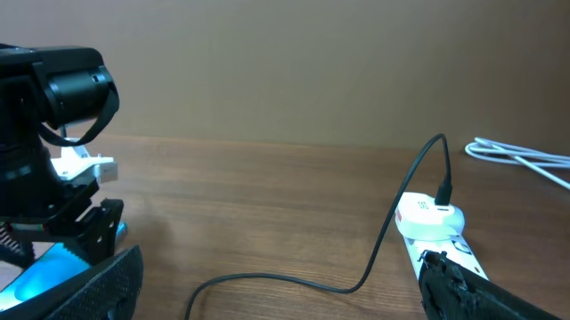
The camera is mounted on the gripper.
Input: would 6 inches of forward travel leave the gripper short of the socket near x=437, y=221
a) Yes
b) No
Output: a)
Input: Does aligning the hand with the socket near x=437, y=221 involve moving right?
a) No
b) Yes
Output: b)
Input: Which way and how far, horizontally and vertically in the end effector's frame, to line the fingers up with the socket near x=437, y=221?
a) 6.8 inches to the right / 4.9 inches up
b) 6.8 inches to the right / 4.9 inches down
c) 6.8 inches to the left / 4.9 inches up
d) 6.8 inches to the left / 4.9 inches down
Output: b)
